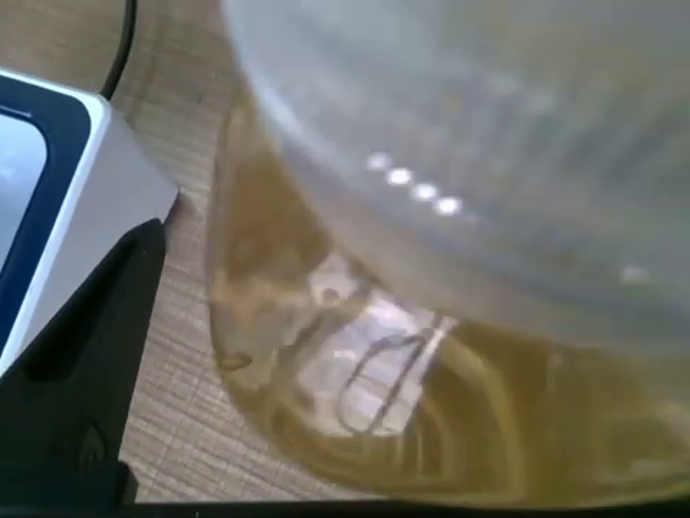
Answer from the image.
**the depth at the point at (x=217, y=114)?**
around 207 mm

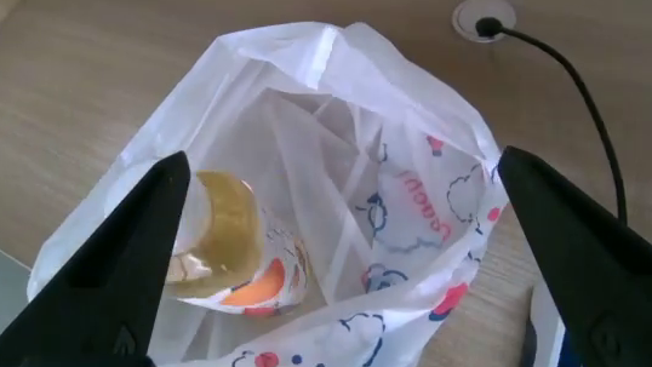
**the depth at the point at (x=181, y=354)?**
around 295 mm

